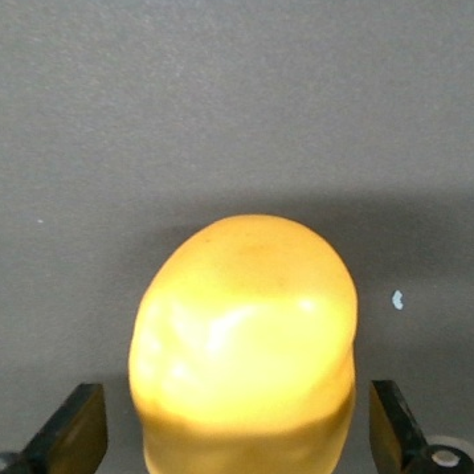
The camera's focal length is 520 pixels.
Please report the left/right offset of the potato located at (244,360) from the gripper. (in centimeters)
Right 0.3 centimeters.

